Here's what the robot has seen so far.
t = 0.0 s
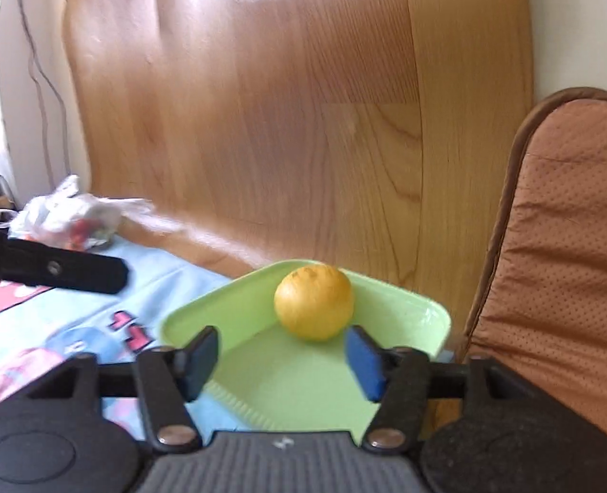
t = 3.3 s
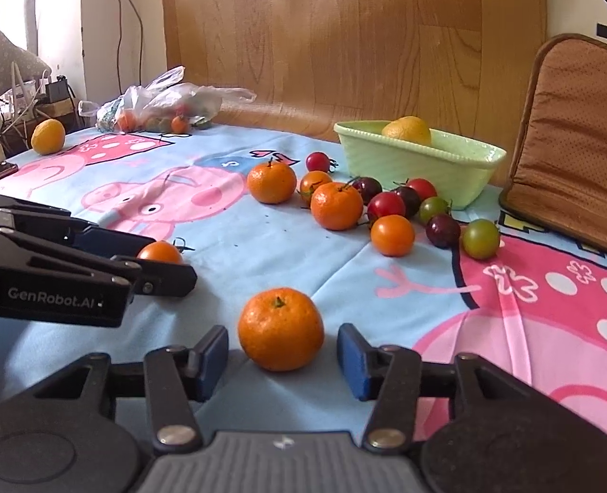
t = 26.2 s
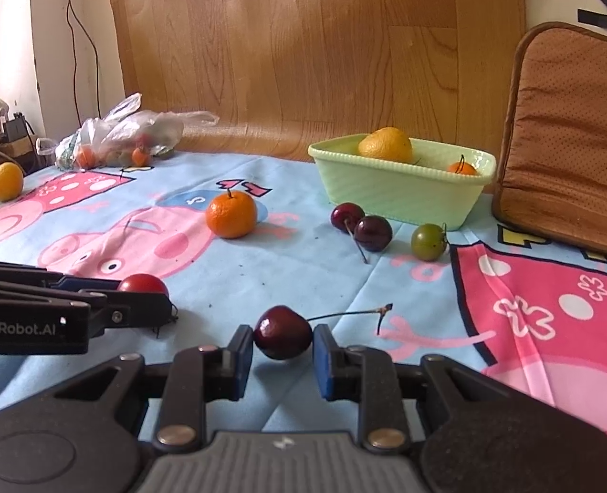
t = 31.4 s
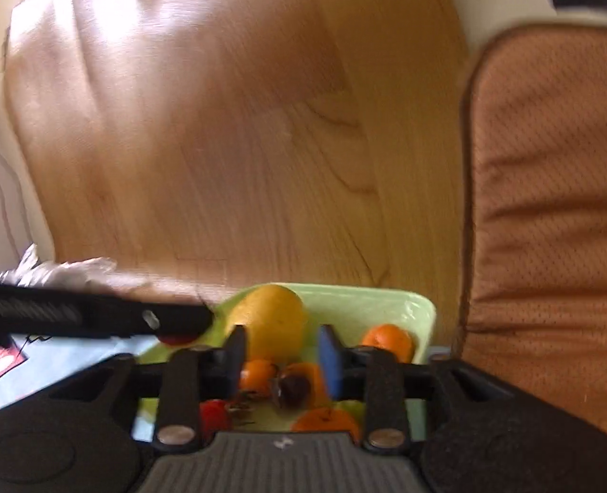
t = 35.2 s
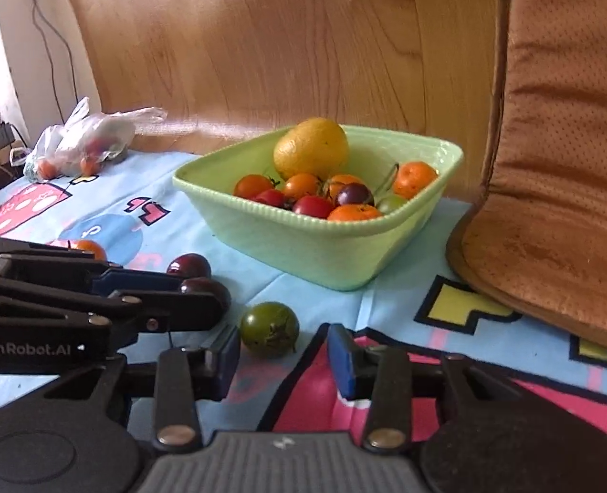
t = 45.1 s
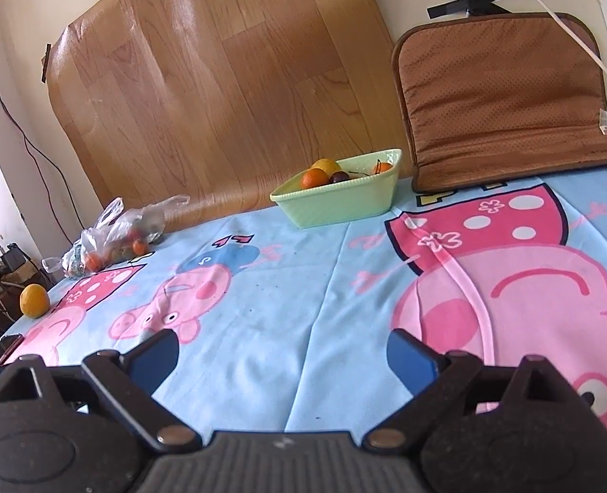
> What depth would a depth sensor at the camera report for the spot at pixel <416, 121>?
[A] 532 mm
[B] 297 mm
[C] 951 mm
A
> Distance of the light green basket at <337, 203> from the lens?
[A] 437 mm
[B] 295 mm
A
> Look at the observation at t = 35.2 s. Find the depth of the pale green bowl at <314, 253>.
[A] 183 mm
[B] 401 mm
A
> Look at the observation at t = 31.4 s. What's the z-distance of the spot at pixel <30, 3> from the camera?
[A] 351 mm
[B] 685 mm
A
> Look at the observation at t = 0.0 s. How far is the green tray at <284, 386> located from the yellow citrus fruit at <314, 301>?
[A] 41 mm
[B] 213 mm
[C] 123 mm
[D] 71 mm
D
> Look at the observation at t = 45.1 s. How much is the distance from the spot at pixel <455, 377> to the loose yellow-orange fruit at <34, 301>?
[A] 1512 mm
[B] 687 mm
B
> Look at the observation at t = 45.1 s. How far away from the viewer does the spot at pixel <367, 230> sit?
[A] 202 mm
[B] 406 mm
B
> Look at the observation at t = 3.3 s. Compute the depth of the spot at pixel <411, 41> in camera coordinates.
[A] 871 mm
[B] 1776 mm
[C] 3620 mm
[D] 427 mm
D
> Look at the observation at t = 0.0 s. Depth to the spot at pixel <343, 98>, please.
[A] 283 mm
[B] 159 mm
A
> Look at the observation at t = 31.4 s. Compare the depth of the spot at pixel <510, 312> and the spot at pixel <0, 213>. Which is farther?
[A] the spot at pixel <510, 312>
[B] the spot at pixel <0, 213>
B
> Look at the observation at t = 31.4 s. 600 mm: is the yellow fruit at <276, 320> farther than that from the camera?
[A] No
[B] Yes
A
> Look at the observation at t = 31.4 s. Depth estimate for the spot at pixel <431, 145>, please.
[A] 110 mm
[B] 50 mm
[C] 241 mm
C
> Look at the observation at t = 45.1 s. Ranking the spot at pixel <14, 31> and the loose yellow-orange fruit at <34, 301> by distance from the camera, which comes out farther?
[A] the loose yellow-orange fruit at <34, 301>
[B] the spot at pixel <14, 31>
B
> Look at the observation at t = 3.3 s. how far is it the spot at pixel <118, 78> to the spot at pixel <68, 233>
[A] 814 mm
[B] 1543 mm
A
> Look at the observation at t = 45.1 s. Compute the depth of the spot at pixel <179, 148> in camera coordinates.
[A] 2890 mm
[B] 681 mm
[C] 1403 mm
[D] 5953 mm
B
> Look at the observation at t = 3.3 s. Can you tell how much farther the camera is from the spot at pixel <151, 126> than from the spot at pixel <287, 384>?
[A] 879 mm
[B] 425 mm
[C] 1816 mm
B
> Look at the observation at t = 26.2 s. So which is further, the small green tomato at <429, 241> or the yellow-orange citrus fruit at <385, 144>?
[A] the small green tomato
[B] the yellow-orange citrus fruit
B
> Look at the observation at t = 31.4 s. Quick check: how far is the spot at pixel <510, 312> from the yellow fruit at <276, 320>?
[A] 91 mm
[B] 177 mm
B
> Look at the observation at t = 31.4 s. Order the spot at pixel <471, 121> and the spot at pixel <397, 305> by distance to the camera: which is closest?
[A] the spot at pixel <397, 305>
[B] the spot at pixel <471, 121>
B
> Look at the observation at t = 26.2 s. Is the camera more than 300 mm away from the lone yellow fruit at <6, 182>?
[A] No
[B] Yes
B
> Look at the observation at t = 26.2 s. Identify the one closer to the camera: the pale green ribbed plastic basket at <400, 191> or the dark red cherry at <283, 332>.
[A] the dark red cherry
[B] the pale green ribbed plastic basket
A
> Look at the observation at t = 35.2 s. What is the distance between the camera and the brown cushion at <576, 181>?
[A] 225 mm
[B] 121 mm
A
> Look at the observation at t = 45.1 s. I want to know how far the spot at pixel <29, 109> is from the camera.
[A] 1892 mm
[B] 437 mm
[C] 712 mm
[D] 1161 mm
C
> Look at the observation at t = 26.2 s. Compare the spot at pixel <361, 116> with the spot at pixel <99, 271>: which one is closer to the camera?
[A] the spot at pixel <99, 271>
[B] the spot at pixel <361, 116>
A
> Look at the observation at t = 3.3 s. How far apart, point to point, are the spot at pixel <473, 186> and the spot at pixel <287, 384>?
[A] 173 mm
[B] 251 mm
B
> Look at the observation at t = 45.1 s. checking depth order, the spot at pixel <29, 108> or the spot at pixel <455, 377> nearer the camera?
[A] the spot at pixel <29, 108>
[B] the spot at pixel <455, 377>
B
